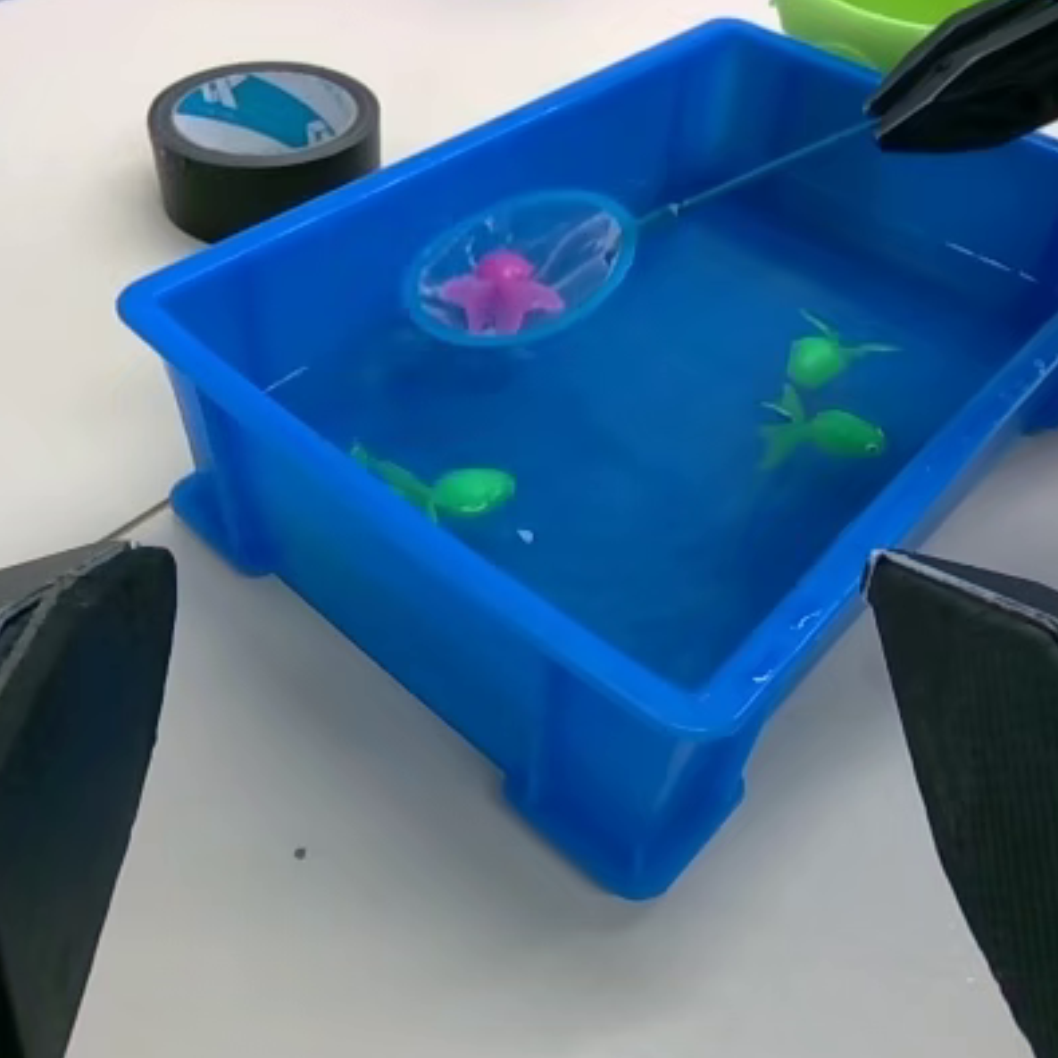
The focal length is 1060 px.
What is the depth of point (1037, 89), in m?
0.256
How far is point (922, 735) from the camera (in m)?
0.092
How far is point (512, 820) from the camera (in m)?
0.256
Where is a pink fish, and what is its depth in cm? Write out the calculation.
Location: (504, 293)
Endpoints: (466, 321), (533, 277)
Size in the image = sqrt((533 - 466)^2 + (321 - 277)^2) = 80 px
Actual size: about 2.6 cm
Depth = focal length * actual size / size in the image = 1060 * 2.6 / 80 = 34.5 cm
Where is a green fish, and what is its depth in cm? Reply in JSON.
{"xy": [831, 429], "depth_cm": 33.3}
